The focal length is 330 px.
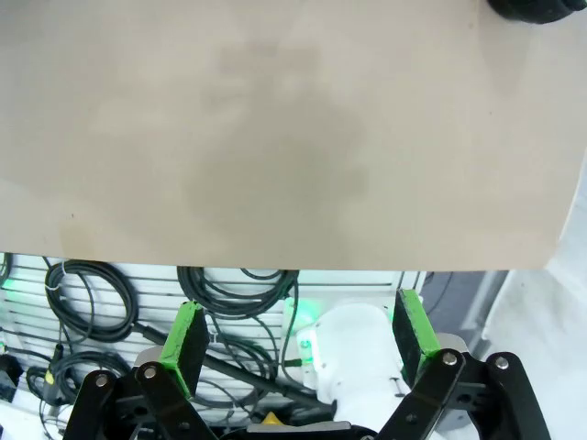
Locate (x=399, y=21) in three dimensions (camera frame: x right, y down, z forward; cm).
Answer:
(9.0, -17.5, 23.4)

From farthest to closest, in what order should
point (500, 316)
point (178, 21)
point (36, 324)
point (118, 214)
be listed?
point (500, 316) → point (36, 324) → point (118, 214) → point (178, 21)

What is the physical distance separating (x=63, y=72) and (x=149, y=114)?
0.10m

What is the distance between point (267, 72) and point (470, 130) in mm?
196

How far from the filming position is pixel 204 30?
227 millimetres

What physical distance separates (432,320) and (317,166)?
159.7 centimetres

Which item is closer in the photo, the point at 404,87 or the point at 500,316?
the point at 404,87

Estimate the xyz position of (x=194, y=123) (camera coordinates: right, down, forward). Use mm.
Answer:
(-82, -88, 260)

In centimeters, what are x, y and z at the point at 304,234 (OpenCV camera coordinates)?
(1.0, 0.6, 31.4)

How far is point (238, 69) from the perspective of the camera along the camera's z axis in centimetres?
24.4

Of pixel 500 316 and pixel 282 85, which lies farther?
pixel 500 316

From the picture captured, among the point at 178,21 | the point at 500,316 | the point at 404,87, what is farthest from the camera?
the point at 500,316

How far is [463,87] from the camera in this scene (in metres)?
0.26

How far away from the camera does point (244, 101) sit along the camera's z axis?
0.26 m

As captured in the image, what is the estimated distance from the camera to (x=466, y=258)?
1.132 feet

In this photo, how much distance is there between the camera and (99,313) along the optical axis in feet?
1.67

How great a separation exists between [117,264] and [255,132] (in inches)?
13.89

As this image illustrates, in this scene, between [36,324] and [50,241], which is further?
[36,324]

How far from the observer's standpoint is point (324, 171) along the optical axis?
28.9 centimetres

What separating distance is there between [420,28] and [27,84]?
0.37 meters

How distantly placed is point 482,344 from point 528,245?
1.62 meters

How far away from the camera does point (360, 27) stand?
0.773ft

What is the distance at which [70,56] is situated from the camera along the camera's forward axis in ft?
0.71
